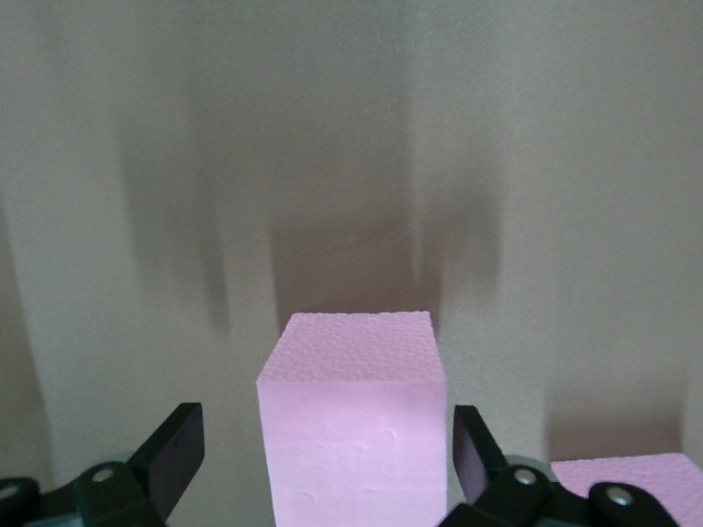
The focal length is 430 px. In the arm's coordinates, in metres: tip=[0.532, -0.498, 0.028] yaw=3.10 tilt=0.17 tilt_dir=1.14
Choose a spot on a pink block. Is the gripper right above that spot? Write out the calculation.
Pink block: at (353, 384)
Where the gripper would land: (328, 429)
Error right in the image ≈ 0.012 m
Error up in the image ≈ 0.034 m
Image right, in the arm's axes = (cos(yaw), sin(yaw)) = (cos(3.10), sin(3.10)) = (-0.999, 0.042)
Image up, in the arm's axes = (-sin(yaw), cos(yaw)) = (-0.042, -0.999)
Move = error right · image right + error up · image up = 0.012 · (-0.999, 0.042) + 0.034 · (-0.042, -0.999) = (-0.013, -0.033) m
Goal = tip + move = (0.532, -0.498) + (-0.013, -0.033) = (0.519, -0.531) m
Length of the move = √((-0.013)² + (-0.033)²) = 0.035 m
Lined up (within 0.02 m)? 0.035 ≥ 0.02, so no
